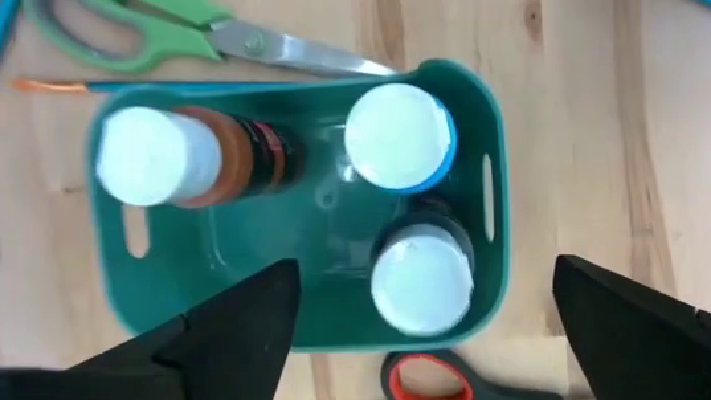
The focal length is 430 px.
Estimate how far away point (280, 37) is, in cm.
20.6
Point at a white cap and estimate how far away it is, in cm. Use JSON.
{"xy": [158, 164], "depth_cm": 11.6}
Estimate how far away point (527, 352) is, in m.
0.215
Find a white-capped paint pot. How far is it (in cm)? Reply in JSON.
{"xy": [400, 123], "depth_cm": 10.8}
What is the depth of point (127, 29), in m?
0.214
